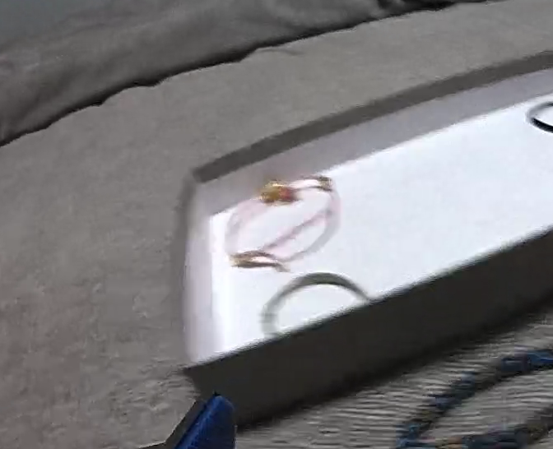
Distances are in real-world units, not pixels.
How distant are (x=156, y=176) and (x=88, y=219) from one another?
71 millimetres

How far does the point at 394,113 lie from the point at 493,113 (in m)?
0.074

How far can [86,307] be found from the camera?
29.4cm

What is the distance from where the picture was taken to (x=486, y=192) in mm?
257

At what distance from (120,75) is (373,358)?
2.427 feet

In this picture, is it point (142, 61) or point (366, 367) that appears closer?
point (366, 367)

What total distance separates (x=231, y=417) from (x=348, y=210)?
0.191 meters

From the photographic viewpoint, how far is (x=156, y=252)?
323 mm

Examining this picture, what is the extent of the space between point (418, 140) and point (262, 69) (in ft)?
1.199

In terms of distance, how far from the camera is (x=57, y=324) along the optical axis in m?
0.290

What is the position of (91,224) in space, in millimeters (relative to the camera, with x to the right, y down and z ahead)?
(-151, -1, 393)

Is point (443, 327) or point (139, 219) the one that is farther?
point (139, 219)

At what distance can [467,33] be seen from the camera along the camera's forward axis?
56.1 cm

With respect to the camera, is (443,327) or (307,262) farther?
(307,262)

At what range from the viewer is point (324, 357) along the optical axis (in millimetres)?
169

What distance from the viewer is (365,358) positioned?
0.564 ft

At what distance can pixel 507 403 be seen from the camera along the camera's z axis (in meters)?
0.146

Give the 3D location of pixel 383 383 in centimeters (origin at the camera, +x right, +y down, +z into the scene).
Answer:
(3.7, 5.7, 17.2)

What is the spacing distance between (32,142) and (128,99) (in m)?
0.177

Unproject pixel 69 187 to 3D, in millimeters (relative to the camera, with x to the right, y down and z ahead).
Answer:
(-217, -40, 494)

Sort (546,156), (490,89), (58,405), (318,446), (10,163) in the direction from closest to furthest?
(318,446)
(58,405)
(546,156)
(490,89)
(10,163)

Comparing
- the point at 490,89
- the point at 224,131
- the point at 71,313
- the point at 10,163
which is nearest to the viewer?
the point at 71,313

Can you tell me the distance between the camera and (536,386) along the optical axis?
14.6cm
